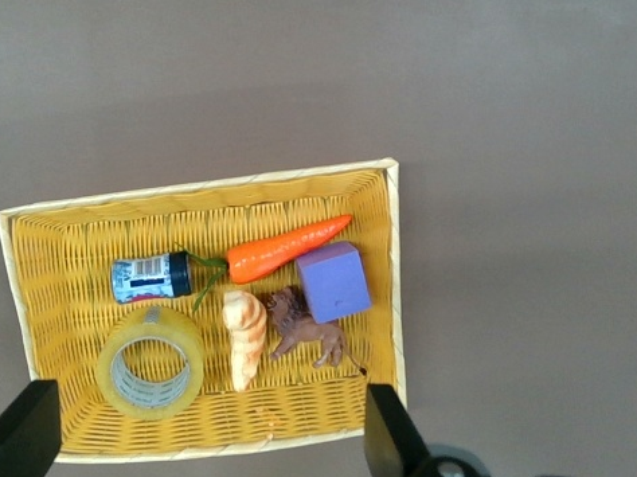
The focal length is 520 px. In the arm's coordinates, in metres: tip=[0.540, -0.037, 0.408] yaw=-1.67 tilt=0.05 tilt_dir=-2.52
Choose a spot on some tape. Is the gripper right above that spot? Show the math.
Tape: pixel (139, 398)
Going straight down, the gripper lands at: (225, 206)
Gap right in the image ~ -0.098 m
Gap up in the image ~ -0.207 m
Image right, in the arm's axes = (cos(yaw), sin(yaw)) = (cos(-1.67), sin(-1.67)) = (-0.099, -0.995)
Image up, in the arm's axes = (-sin(yaw), cos(yaw)) = (0.995, -0.099)
Move = gap right * image right + gap up * image up = -0.098 * (-0.099, -0.995) + (-0.207) * (0.995, -0.099) = (-0.196, 0.118) m
New position = tip + move = (0.540, -0.037) + (-0.196, 0.118) = (0.344, 0.081) m
Distance to move = sqrt((-0.196)**2 + 0.118**2) = 0.229 m
Lined up (within 0.02 m)? 0.229 >= 0.02, so no
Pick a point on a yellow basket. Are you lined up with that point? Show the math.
Yellow basket: pixel (62, 245)
Going straight down, the gripper lands at: (225, 206)
Gap right in the image ~ -0.177 m
Gap up in the image ~ -0.042 m
Image right, in the arm's axes = (cos(yaw), sin(yaw)) = (cos(-1.67), sin(-1.67)) = (-0.099, -0.995)
Image up, in the arm's axes = (-sin(yaw), cos(yaw)) = (0.995, -0.099)
Move = gap right * image right + gap up * image up = -0.177 * (-0.099, -0.995) + (-0.042) * (0.995, -0.099) = (-0.024, 0.180) m
New position = tip + move = (0.540, -0.037) + (-0.024, 0.180) = (0.516, 0.143) m
Distance to move = sqrt((-0.024)**2 + 0.180**2) = 0.182 m
Lined up (within 0.02 m)? 0.182 >= 0.02, so no
